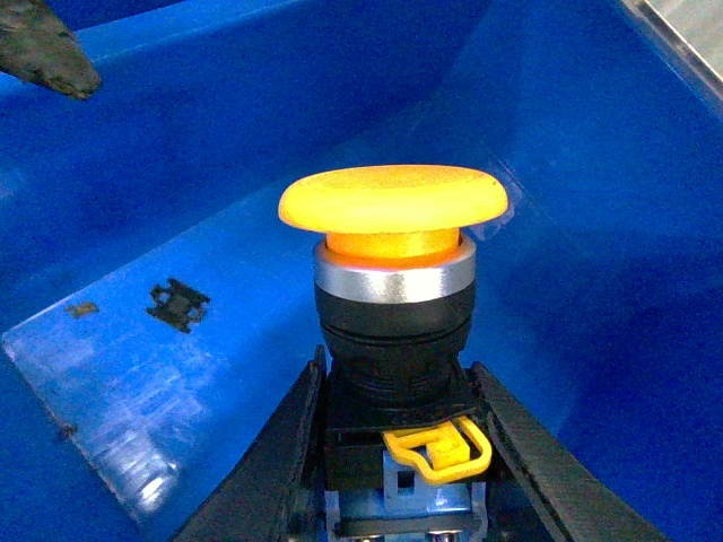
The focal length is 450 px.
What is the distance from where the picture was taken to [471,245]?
81 millimetres

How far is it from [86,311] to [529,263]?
1.219ft

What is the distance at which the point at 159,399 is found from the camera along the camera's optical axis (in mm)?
285

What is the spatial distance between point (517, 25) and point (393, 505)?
0.42 metres

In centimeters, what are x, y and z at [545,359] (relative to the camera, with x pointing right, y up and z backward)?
(16.1, -7.3, -39.5)

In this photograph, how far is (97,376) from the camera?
276 mm

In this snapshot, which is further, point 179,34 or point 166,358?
point 166,358

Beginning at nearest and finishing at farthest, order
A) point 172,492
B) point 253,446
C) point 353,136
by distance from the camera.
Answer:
point 253,446
point 172,492
point 353,136

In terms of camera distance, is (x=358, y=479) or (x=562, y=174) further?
(x=562, y=174)

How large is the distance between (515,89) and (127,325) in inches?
14.98

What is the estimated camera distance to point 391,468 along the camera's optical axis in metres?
0.08

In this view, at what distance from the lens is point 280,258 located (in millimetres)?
351

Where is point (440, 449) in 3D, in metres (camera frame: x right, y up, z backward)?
(0.013, -0.029, -0.075)

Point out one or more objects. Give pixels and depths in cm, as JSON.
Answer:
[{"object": "button", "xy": [393, 200], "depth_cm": 6.8}]

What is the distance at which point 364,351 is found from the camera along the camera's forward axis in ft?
0.25

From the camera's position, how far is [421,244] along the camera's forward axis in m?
0.07

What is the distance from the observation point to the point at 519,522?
71mm
